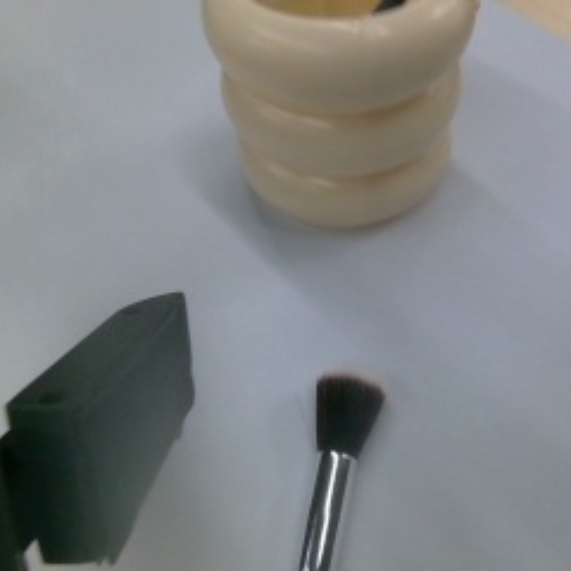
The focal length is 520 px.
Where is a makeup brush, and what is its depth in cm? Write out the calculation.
Location: (350, 398)
Endpoints: (336, 539), (352, 376)
Size in pixels = sqrt((352 - 336)^2 + (539 - 376)^2) = 164 px
Physical size: about 5.3 cm
Depth = focal length * physical size / size in pixels = 520 * 5.3 / 164 = 16.8 cm
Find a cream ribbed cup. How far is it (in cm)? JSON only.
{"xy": [341, 74], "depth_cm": 16.7}
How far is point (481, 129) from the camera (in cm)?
27.8
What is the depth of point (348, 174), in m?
0.209
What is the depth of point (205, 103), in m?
0.294
